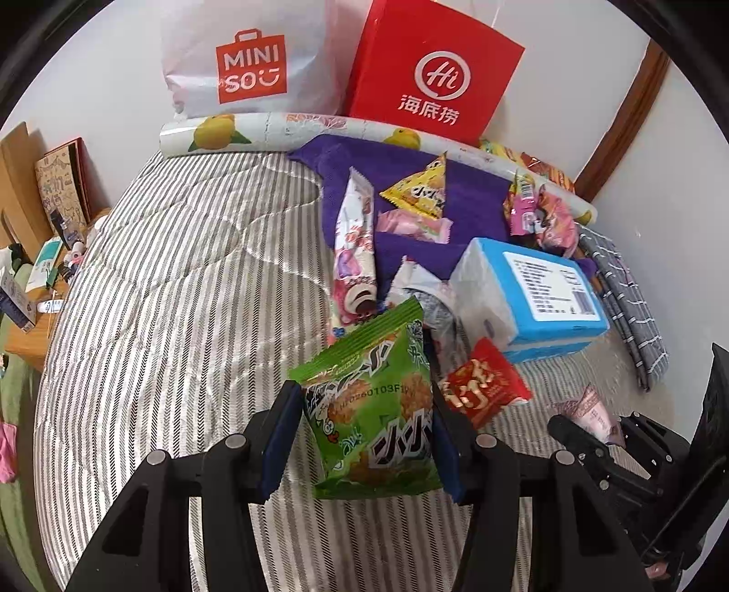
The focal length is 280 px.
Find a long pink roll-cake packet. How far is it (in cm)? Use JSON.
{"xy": [356, 250], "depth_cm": 18.0}
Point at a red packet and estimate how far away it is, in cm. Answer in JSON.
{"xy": [485, 387], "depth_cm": 15.8}
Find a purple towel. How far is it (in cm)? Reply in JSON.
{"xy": [474, 191], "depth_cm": 36.9}
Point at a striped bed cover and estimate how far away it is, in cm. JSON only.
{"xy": [173, 296], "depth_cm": 17.7}
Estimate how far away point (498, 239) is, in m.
0.311
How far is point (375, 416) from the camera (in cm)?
8.3
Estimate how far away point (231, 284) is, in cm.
19.4
